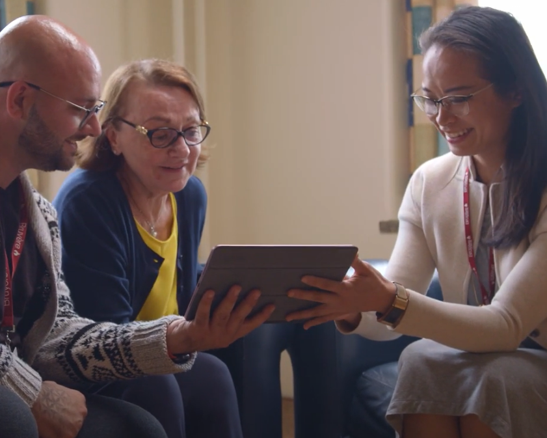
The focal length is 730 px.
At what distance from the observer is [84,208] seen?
1729 millimetres

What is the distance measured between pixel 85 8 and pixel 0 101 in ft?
5.65

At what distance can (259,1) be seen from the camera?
354cm

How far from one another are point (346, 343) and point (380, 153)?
1.41m

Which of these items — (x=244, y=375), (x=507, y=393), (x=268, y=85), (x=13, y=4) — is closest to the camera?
(x=507, y=393)

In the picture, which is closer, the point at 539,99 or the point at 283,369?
the point at 539,99

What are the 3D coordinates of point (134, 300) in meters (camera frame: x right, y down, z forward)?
(-0.34, 0.20, 1.78)

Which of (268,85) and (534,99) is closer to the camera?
(534,99)

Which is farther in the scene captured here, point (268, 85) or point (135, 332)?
point (268, 85)

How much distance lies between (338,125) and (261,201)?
0.53 metres

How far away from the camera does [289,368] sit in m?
3.54

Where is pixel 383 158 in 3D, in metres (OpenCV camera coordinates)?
(0.49, -0.27, 3.26)

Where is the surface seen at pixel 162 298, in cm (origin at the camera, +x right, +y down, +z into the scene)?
(-28, 20, 184)

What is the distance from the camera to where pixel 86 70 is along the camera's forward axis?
5.01 feet

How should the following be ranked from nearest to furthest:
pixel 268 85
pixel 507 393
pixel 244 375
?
1. pixel 507 393
2. pixel 244 375
3. pixel 268 85

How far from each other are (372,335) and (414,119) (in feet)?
4.88

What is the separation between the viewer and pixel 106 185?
1798 millimetres

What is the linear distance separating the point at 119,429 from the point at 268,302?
375 mm

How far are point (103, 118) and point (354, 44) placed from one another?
1698mm

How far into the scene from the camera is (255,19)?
11.7ft

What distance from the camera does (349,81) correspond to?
3.34m

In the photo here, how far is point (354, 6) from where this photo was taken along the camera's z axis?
330 centimetres

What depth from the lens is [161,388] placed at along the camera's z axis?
1542 millimetres
